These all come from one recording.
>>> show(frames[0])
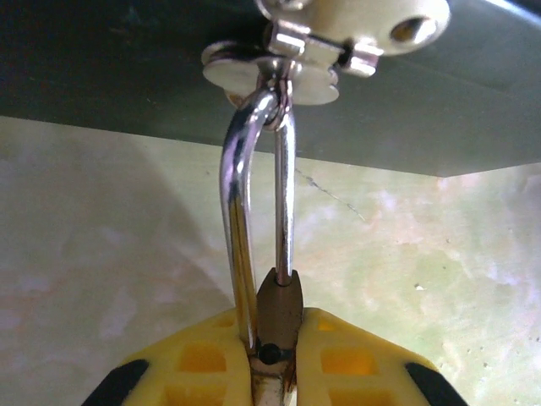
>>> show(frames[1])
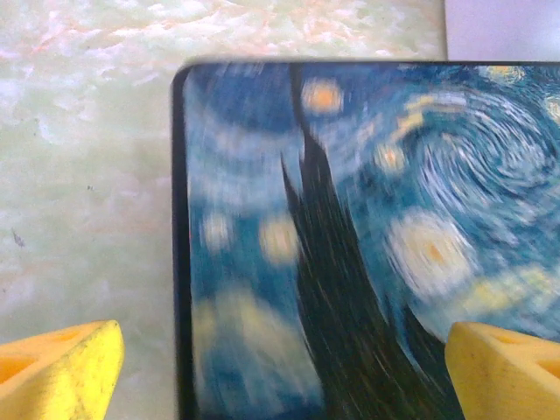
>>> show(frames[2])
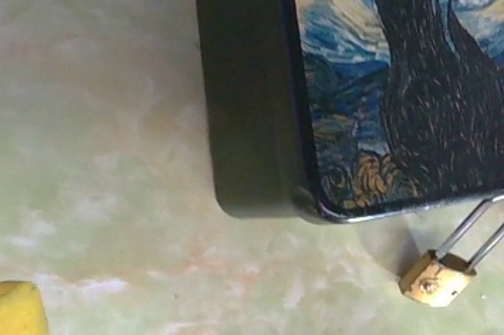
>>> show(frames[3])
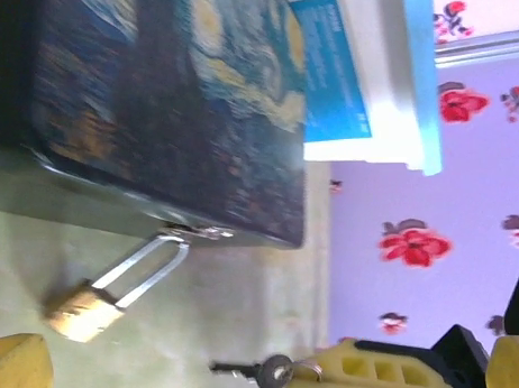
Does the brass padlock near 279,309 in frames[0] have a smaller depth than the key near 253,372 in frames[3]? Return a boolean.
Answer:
true
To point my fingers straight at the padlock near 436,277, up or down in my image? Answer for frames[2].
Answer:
down
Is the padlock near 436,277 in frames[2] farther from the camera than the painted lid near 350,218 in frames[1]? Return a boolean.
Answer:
true
